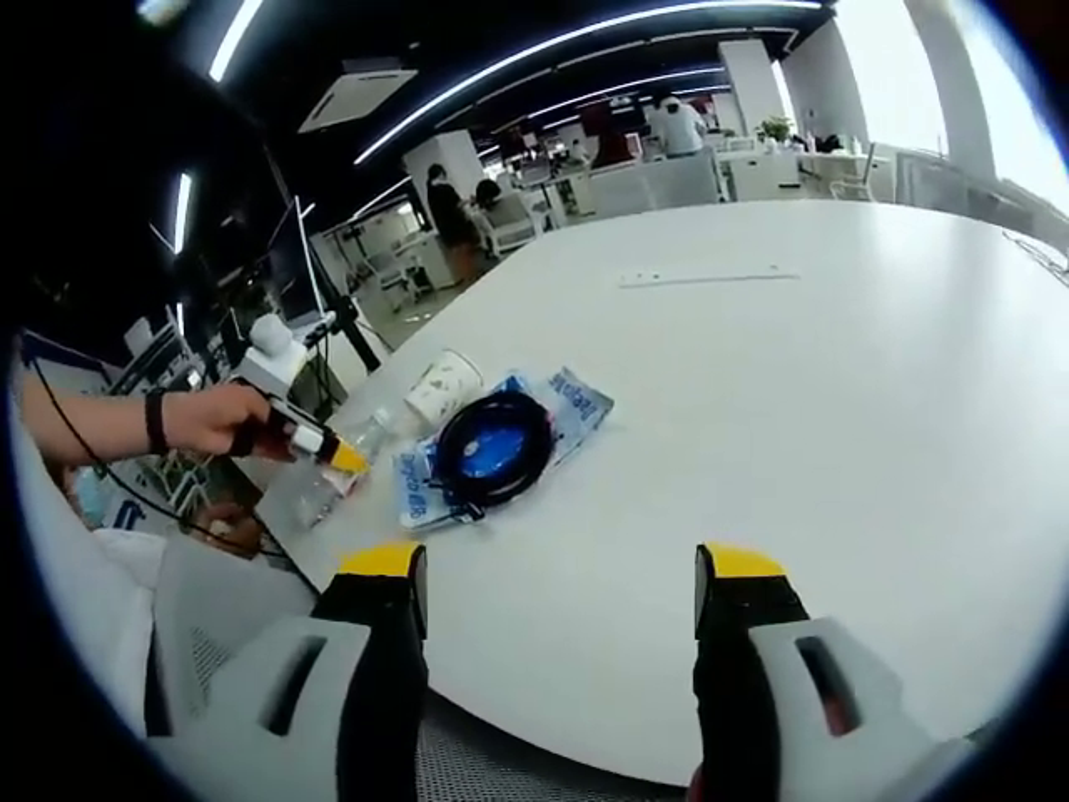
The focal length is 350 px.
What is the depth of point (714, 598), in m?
0.073
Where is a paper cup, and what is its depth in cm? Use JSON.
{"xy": [451, 383], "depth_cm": 38.8}
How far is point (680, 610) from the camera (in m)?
0.168
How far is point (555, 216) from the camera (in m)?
3.562
